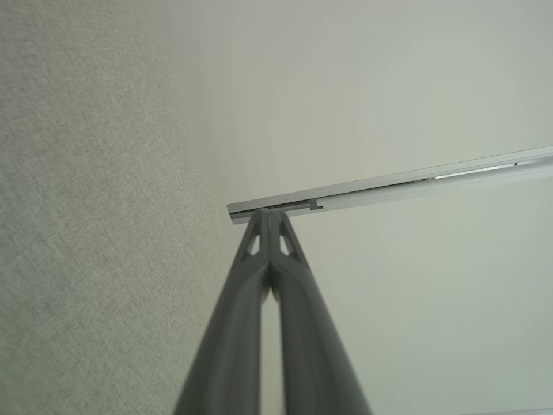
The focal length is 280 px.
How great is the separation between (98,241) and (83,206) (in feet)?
0.081

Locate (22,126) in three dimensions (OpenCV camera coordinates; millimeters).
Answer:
(-140, -44, 148)

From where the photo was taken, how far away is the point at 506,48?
53.6 centimetres

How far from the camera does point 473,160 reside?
2.127ft

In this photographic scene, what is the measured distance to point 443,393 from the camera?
104.8 centimetres

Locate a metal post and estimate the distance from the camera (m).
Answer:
(427, 177), 0.688 m

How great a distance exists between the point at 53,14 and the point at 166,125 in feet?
0.437

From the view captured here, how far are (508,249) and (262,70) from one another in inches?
31.18

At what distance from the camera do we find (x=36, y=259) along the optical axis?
0.145m

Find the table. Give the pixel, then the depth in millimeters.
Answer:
(23, 202), 143 millimeters

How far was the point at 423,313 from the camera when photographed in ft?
2.909

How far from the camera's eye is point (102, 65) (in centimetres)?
21.7

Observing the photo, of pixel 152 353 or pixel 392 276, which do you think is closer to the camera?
pixel 152 353

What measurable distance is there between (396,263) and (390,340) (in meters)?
0.330

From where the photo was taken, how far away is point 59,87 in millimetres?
175

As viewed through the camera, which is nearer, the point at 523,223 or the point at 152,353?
the point at 152,353

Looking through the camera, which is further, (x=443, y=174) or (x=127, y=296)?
(x=443, y=174)

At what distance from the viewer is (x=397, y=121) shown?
63.0 cm

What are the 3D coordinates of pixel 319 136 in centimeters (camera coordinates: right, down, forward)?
(10.3, -16.9, 66.5)
